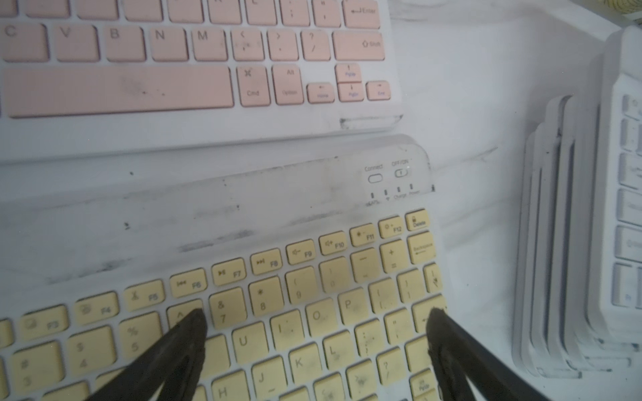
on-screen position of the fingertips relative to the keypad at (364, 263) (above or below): below
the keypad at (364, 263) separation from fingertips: 37 mm
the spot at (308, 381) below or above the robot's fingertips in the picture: below
